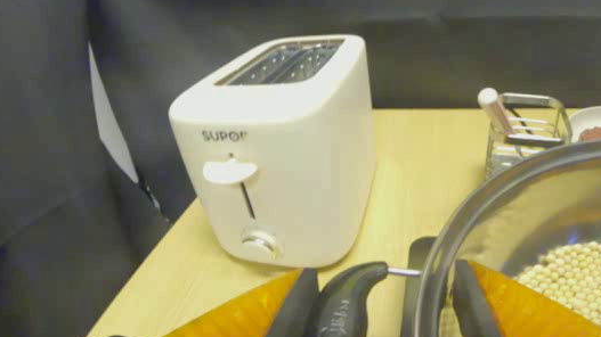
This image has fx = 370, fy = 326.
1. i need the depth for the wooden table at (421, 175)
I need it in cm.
44.8 cm
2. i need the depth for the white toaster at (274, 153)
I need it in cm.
26.9 cm
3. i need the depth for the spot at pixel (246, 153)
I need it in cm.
27.4 cm
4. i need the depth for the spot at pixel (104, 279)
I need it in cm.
65.0 cm
